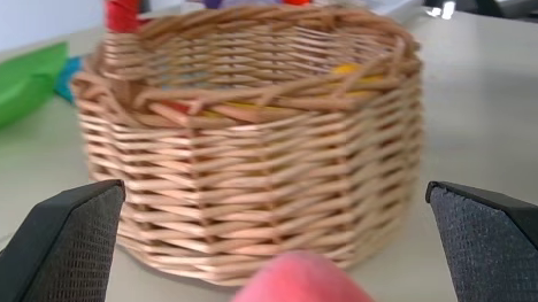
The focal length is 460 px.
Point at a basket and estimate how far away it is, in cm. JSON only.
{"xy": [252, 151], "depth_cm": 19.3}
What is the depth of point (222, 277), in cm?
22.3
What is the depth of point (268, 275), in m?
0.160
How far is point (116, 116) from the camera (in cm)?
19.7
